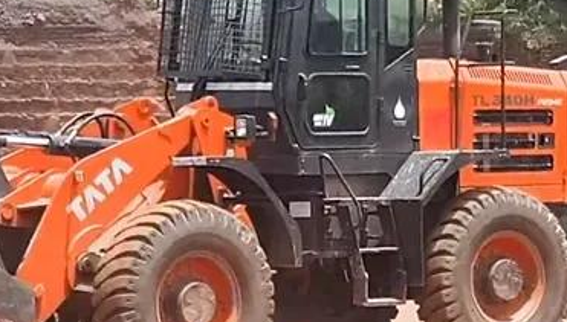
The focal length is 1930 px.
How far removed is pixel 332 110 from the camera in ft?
43.6

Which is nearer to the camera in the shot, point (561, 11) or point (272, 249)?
point (272, 249)

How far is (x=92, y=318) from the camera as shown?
12.0m

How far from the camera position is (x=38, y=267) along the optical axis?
38.2 ft

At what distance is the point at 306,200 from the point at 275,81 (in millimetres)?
915

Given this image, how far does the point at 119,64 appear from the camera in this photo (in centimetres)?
2758

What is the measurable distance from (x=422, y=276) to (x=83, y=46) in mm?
15083

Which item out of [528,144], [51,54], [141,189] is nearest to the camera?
[141,189]

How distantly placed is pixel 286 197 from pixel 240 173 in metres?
0.63

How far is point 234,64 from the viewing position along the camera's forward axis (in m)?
13.2

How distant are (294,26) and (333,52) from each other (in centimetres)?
40

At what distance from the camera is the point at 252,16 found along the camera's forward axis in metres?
13.1

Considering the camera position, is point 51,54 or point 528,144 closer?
point 528,144

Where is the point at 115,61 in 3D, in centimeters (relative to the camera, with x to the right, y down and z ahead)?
(-241, -143, 2763)

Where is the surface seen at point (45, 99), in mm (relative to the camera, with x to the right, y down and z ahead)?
(-3351, -859, 27019)

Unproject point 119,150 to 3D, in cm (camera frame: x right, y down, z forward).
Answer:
(-104, -7, 1227)

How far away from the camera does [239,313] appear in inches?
488

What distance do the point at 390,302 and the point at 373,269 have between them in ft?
0.97

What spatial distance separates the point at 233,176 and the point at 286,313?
1949 millimetres

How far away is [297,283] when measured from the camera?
45.8ft

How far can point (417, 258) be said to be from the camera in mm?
13475

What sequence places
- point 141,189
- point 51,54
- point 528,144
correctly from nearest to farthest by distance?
point 141,189
point 528,144
point 51,54
